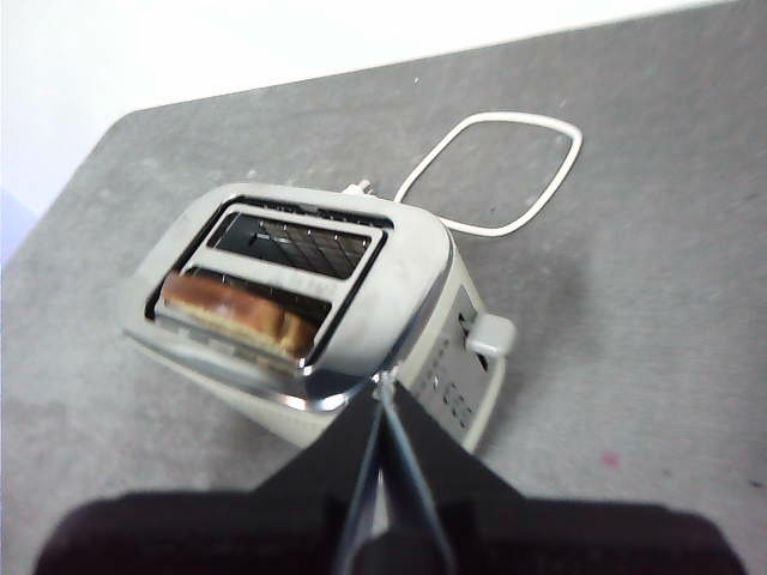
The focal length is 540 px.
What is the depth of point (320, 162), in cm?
73.0
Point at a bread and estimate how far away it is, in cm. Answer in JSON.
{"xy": [257, 320], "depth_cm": 31.1}
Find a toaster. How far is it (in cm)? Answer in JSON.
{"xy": [283, 296], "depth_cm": 35.2}
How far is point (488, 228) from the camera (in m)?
0.560
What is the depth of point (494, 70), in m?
0.699
